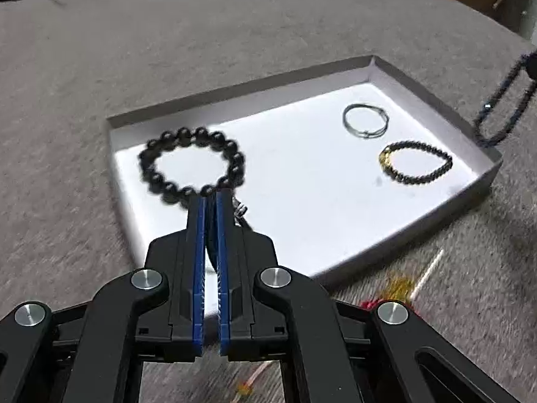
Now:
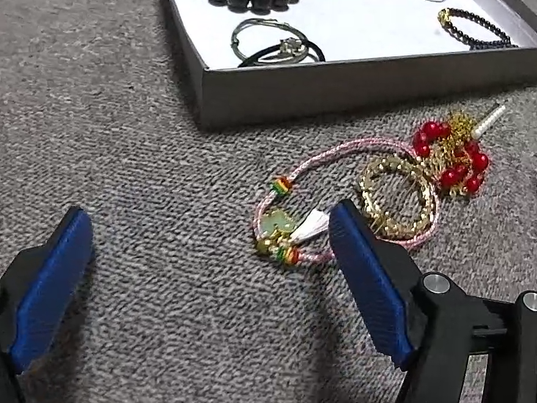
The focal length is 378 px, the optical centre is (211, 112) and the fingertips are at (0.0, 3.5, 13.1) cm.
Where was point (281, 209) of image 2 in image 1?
out of view
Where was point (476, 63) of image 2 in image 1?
[409, 233]
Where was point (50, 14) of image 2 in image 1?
[21, 224]
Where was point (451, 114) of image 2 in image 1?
[389, 279]
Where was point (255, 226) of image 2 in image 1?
out of view
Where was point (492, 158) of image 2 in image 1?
[429, 309]
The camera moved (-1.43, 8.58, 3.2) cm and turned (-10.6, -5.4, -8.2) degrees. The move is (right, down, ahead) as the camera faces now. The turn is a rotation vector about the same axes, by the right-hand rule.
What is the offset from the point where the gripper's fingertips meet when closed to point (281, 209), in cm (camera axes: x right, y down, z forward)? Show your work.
Match in image 1: out of view, so can't triangulate
Estimated depth ≈ 14.6 cm
Right of the camera ≈ 2.8 cm
Down from the camera ≈ 3.9 cm
Offset = (right, down, depth) − fingertips = (2.8, 3.9, 14.6) − (0.0, 3.5, 13.1) = (2.8, 0.4, 1.5) cm
Would closing now pinch that exact spot? maybe
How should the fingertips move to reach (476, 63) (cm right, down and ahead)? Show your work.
Match in image 1: (409, 233)
Lens distortion: too large to triangulate
Estimated depth ≈ 17.9 cm
Right of the camera ≈ 15.4 cm
Down from the camera ≈ -2.8 cm
Offset = (right, down, depth) − fingertips = (15.4, -2.8, 17.9) − (0.0, 3.5, 13.1) = (15.4, -6.3, 4.8) cm
Would closing now pinch that exact spot? no
